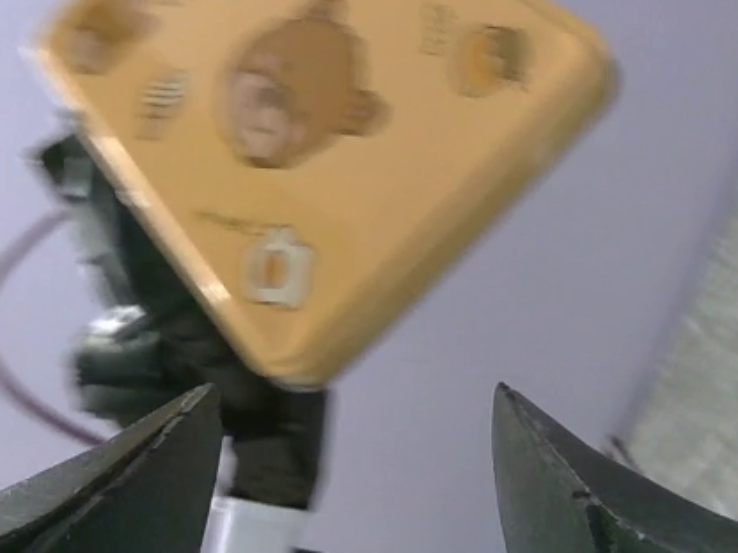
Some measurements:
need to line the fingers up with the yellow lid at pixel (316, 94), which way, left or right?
Going by the photo, left.

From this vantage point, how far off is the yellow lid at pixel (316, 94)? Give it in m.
I'd estimate 0.192 metres.

